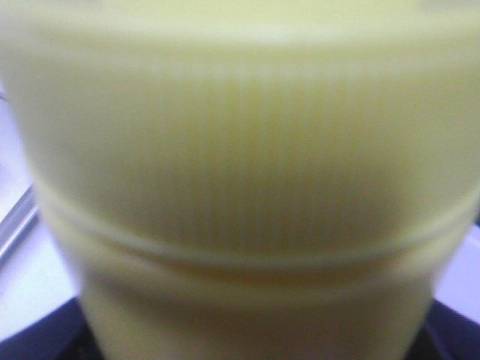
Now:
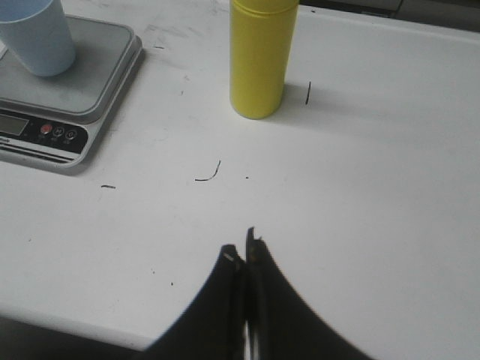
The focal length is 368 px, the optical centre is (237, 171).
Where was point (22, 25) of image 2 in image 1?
out of view
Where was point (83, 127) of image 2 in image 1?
out of view
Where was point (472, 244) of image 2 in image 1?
out of view
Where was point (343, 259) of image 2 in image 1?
out of view
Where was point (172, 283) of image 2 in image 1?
out of view
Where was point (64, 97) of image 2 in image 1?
out of view
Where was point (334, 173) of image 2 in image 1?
out of view
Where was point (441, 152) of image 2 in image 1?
out of view
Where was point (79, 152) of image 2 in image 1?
out of view
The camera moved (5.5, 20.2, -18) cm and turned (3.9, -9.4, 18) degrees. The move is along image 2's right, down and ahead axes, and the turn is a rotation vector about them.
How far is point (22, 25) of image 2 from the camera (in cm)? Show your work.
Match in image 1: out of view, so can't triangulate
Depth by eye ≈ 35.3 cm
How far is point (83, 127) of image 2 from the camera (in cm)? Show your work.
Match in image 1: out of view, so can't triangulate
Depth by eye ≈ 41.5 cm
